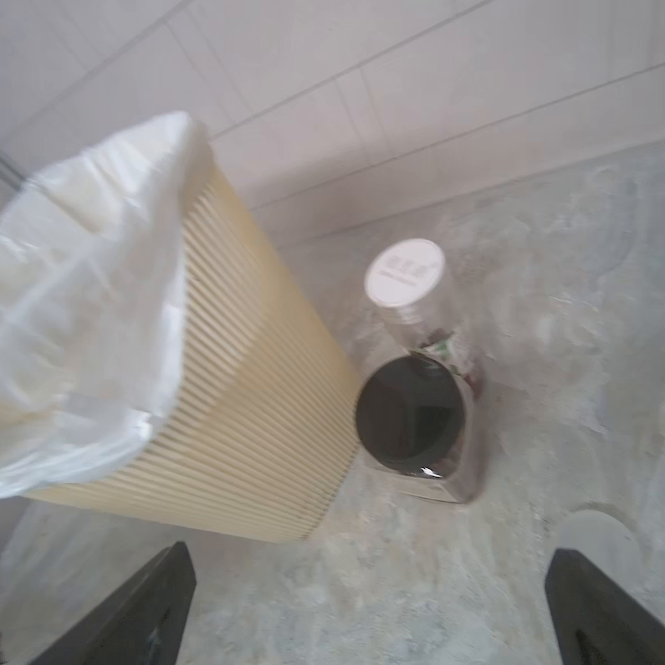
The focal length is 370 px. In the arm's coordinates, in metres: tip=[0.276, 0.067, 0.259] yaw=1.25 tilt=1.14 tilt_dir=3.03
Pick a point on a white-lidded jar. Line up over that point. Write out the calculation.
White-lidded jar: at (404, 270)
Spot straight below the gripper: (509, 621)
Error right in the image ≈ -0.012 m
Error up in the image ≈ 0.194 m
Image right, in the arm's axes = (cos(yaw), sin(yaw)) = (cos(1.25), sin(1.25)) = (0.315, 0.949)
Image up, in the arm's axes = (-sin(yaw), cos(yaw)) = (-0.949, 0.315)
Move = error right · image right + error up · image up = -0.012 · (0.315, 0.949) + 0.194 · (-0.949, 0.315) = (-0.188, 0.050) m
Goal = tip + move = (0.276, 0.067) + (-0.188, 0.050) = (0.088, 0.117) m
Distance to move = √((-0.188)² + 0.050²) = 0.195 m
Lined up already (within 0.02 m)? 0.195 ≥ 0.02, so no
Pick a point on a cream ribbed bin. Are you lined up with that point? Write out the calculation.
Cream ribbed bin: at (243, 404)
Spot straight below the gripper: (509, 621)
Error right in the image ≈ -0.137 m
Error up in the image ≈ 0.115 m
Image right, in the arm's axes = (cos(yaw), sin(yaw)) = (cos(1.25), sin(1.25)) = (0.315, 0.949)
Image up, in the arm's axes = (-sin(yaw), cos(yaw)) = (-0.949, 0.315)
Move = error right · image right + error up · image up = -0.137 · (0.315, 0.949) + 0.115 · (-0.949, 0.315) = (-0.152, -0.094) m
Goal = tip + move = (0.276, 0.067) + (-0.152, -0.094) = (0.124, -0.027) m
Distance to move = √((-0.152)² + (-0.094)²) = 0.179 m
Lined up (within 0.02 m)? 0.179 ≥ 0.02, so no
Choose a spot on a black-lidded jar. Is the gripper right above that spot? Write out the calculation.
Black-lidded jar: at (408, 415)
Spot straight below the gripper: (509, 621)
Error right in the image ≈ -0.036 m
Error up in the image ≈ 0.118 m
Image right, in the arm's axes = (cos(yaw), sin(yaw)) = (cos(1.25), sin(1.25)) = (0.315, 0.949)
Image up, in the arm's axes = (-sin(yaw), cos(yaw)) = (-0.949, 0.315)
Move = error right · image right + error up · image up = -0.036 · (0.315, 0.949) + 0.118 · (-0.949, 0.315) = (-0.123, 0.003) m
Goal = tip + move = (0.276, 0.067) + (-0.123, 0.003) = (0.153, 0.070) m
Distance to move = √((-0.123)² + 0.003²) = 0.123 m
Lined up (within 0.02 m)? 0.123 ≥ 0.02, so no
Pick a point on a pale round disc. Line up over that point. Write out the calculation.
Pale round disc: at (600, 535)
Spot straight below the gripper: (509, 621)
Error right in the image ≈ 0.077 m
Error up in the image ≈ 0.050 m
Image right, in the arm's axes = (cos(yaw), sin(yaw)) = (cos(1.25), sin(1.25)) = (0.315, 0.949)
Image up, in the arm's axes = (-sin(yaw), cos(yaw)) = (-0.949, 0.315)
Move = error right · image right + error up · image up = 0.077 · (0.315, 0.949) + 0.050 · (-0.949, 0.315) = (-0.023, 0.089) m
Goal = tip + move = (0.276, 0.067) + (-0.023, 0.089) = (0.253, 0.156) m
Distance to move = √((-0.023)² + 0.089²) = 0.092 m
Lined up already (within 0.02 m)? 0.092 ≥ 0.02, so no
